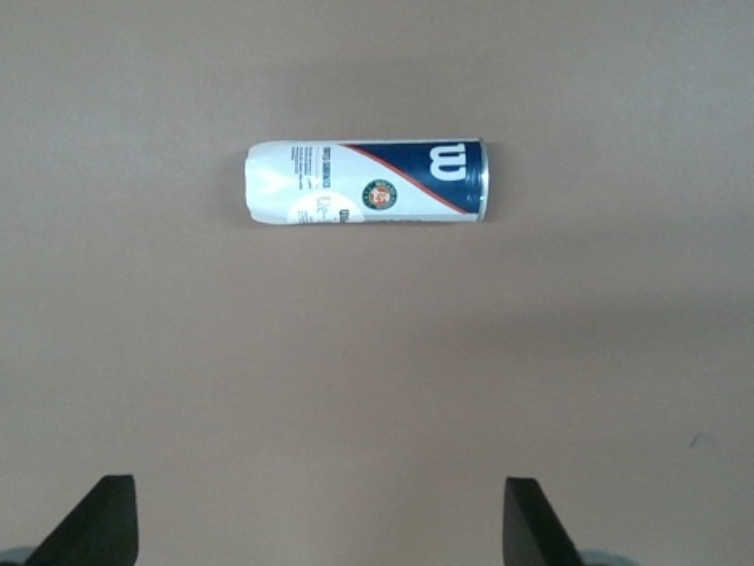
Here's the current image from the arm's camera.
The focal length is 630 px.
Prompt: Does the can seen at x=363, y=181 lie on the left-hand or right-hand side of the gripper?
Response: Right.

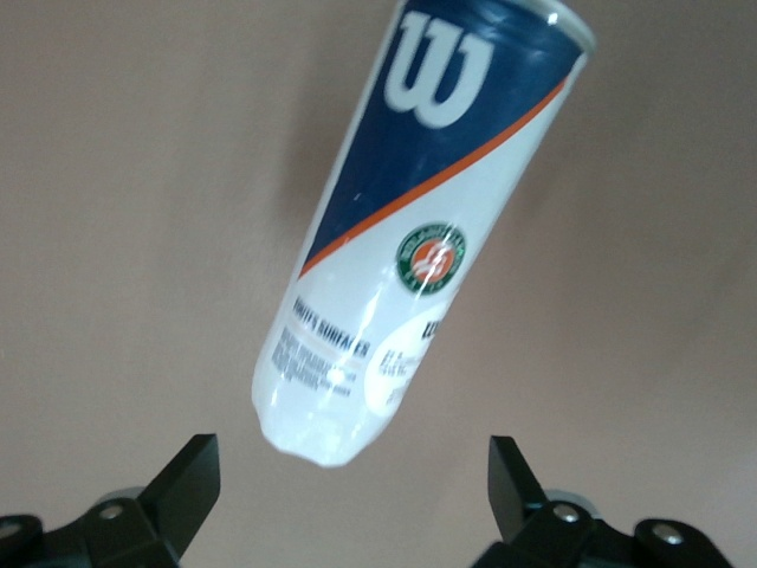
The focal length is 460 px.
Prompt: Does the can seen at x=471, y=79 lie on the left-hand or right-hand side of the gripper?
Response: Right.

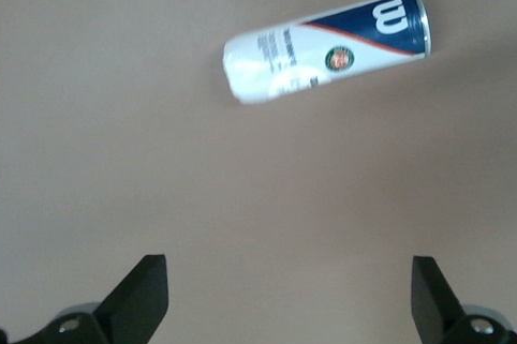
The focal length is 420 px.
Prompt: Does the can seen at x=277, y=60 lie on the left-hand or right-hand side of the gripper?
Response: Left.

